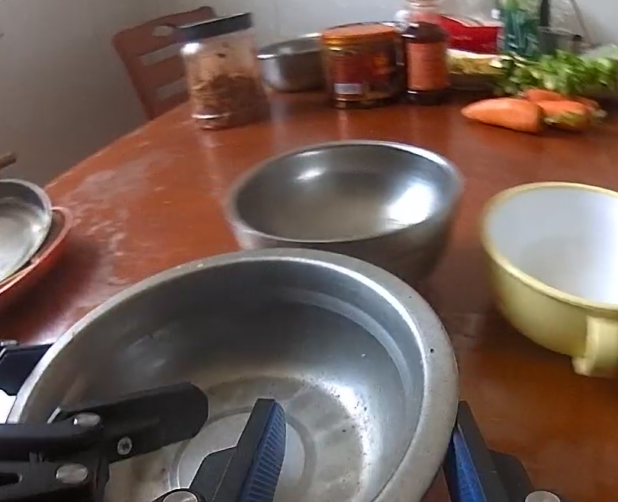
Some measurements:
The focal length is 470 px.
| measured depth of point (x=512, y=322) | 20.2 cm |
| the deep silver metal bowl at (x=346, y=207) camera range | 26.9 cm |
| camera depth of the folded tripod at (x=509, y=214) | no folded tripod visible |
